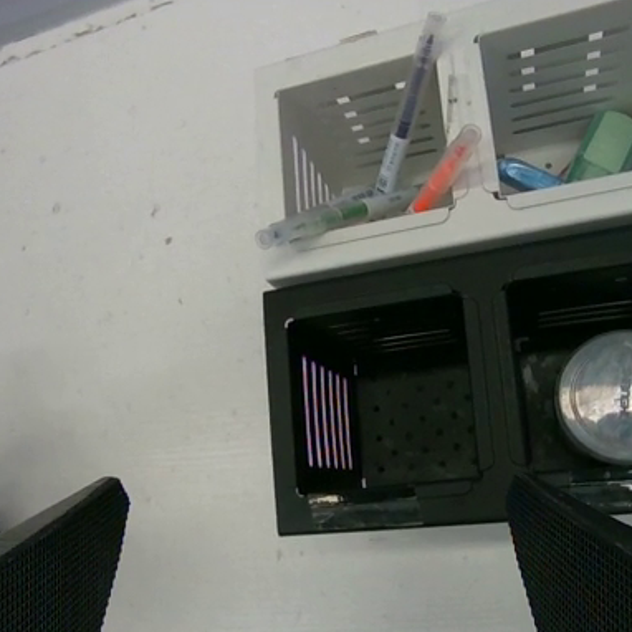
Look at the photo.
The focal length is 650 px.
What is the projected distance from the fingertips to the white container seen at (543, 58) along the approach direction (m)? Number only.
0.220
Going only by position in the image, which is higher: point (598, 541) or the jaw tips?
The jaw tips
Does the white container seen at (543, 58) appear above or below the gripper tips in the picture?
Above
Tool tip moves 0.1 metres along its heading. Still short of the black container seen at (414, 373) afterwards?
Yes
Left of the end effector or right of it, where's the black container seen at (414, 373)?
right
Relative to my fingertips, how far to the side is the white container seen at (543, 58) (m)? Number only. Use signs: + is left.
-0.100
